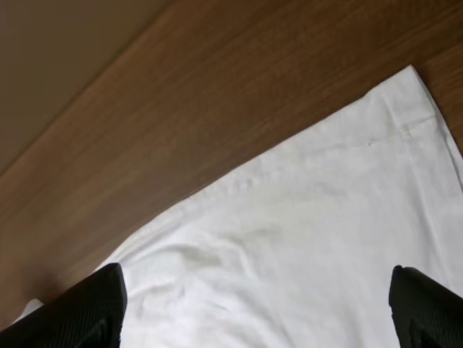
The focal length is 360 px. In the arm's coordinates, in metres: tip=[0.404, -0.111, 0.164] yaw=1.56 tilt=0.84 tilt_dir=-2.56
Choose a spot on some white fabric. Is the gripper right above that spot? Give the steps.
White fabric: at (258, 266)
Spot straight below the gripper: (405, 257)
Offset right in the image ~ -0.118 m
Offset up in the image ~ -0.011 m
Image right, in the arm's axes = (cos(yaw), sin(yaw)) = (cos(1.56), sin(1.56)) = (0.011, 1.000)
Image up, in the arm's axes = (-sin(yaw), cos(yaw)) = (-1.000, 0.011)
Move = offset right * image right + offset up * image up = -0.118 * (0.011, 1.000) + (-0.011) * (-1.000, 0.011) = (0.010, -0.118) m
Target = tip + move = (0.404, -0.111) + (0.010, -0.118) = (0.414, -0.229) m
Distance to move = sqrt(0.010**2 + (-0.118)**2) = 0.118 m
Lined up (within 0.02 m)? 0.118 >= 0.02, so no
